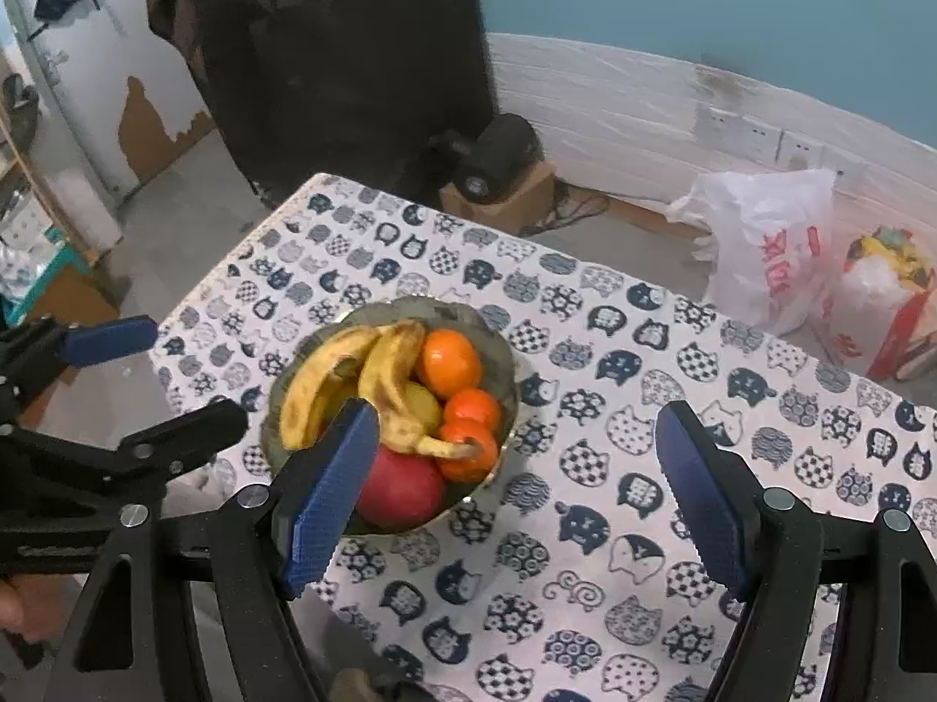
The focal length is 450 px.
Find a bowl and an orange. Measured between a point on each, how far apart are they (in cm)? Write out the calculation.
Bowl: pixel (499, 378), depth ≈ 39.1 cm
Orange: pixel (446, 368), depth ≈ 37.3 cm
Gap in the image plane ≈ 4.5 cm
Depth gap = 39.1 − 37.3 = 1.8 cm
Total distance = √(gap in the image plane² + depth gap²) = √(4.5² + 1.8²) = 4.8 cm
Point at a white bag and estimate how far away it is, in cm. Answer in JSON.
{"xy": [769, 244], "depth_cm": 68.3}
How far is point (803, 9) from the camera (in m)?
0.51
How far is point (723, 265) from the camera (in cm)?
76.3
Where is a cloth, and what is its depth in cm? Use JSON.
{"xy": [559, 611], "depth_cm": 26.8}
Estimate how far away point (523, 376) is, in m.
0.42
